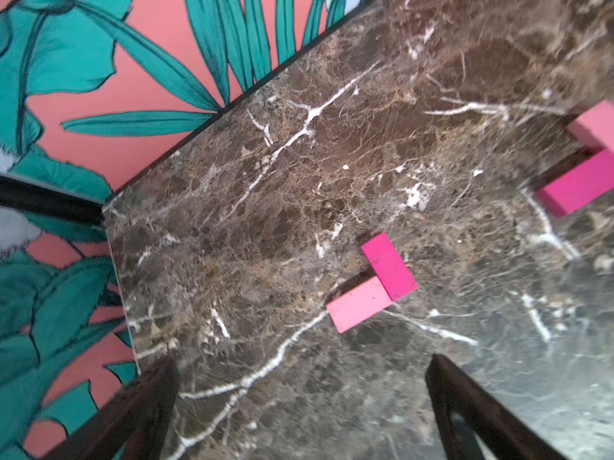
**Question:** how much left or right till im lined up with the magenta block located at (x=371, y=283)
**Answer:** For the magenta block located at (x=371, y=283): 7.2 centimetres right.

**Question:** Ignoring left-right and up-down, how far ahead of the fingers along the gripper's axis is the magenta block located at (x=371, y=283)?
**Answer:** 14.5 centimetres.

